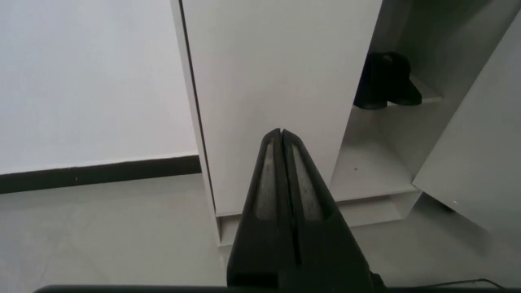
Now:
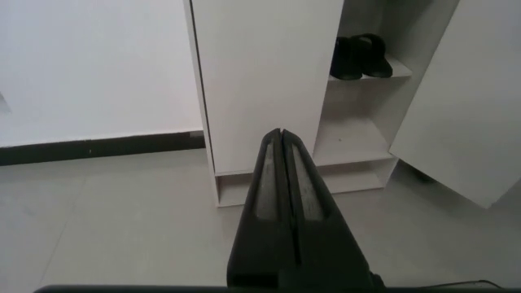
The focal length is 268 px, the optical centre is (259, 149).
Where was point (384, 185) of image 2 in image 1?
[404, 217]
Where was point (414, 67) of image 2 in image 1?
[447, 91]
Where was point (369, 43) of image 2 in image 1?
[390, 62]
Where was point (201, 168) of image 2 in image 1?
[198, 196]
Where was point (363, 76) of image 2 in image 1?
[388, 103]
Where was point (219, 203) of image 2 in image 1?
[220, 242]
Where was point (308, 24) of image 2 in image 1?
[331, 52]
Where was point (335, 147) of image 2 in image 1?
[351, 179]
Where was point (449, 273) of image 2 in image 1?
out of view
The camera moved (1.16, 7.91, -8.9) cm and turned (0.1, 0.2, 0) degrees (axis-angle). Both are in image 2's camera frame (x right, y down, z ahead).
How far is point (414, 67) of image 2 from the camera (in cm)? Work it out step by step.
Same point in image 1: (447, 91)
Lens distortion: small
Corrected for the turn = (447, 91) rotated by (-0.1, -0.2, 0) degrees = (446, 92)
Shift in x = 446 - 414 = 32 px
Pixels from centre = 446 - 259 = 187 px
Depth = (focal length × move right - pixels from centre × move ahead) / shift = (268 × 1.16 - 187 × (-8.9)) / 32 = (310.88 - (-1664.3)) / 32 = 1975.18 / 32 = 61.7 cm
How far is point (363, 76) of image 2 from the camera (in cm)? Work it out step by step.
Same point in image 1: (388, 103)
Lens distortion: small
Corrected for the turn = (388, 103) rotated by (-0.1, -0.2, 0) degrees = (387, 104)
Shift in y = 104 - 76 = 28 px
Pixels from centre = 104 - 149 = -45 px
Depth = (focal length × move down - pixels from centre × move ahead) / shift = (268 × 7.91 - (-45) × (-8.9)) / 28 = (2119.88 - 400.5) / 28 = 1719.38 / 28 = 61.4 cm
